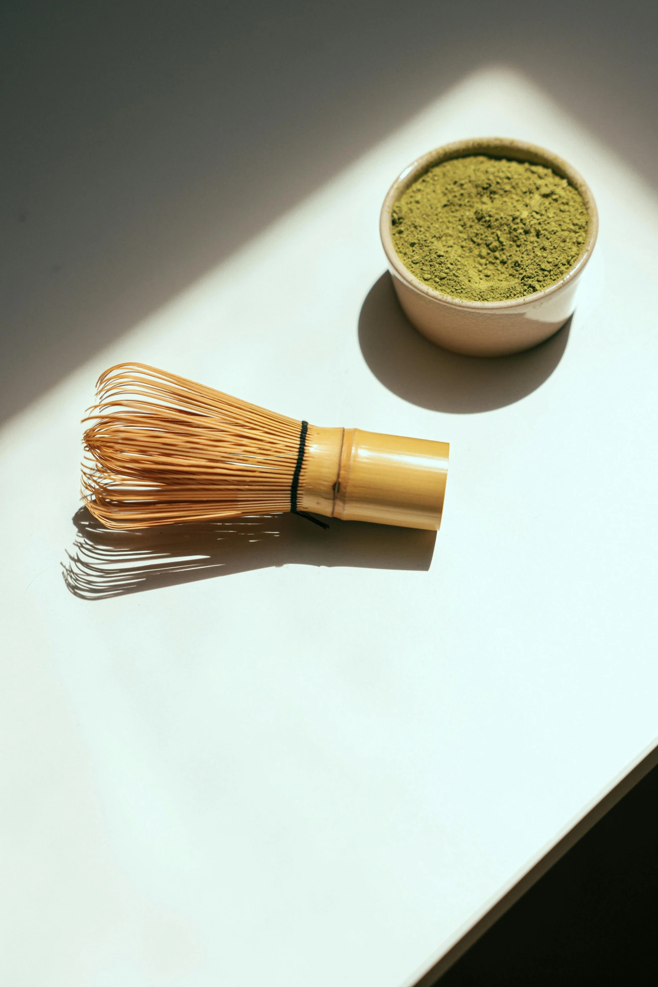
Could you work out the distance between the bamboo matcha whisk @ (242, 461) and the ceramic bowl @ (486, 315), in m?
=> The distance is about 0.084m.
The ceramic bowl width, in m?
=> I'd estimate 0.066m.
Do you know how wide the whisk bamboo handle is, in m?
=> Best guess: 0.025m.
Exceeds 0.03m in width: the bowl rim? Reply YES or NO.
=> YES
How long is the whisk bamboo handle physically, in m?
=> Around 0.042m, longest side.
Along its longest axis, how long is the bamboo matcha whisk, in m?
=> I make the bamboo matcha whisk about 0.106m.
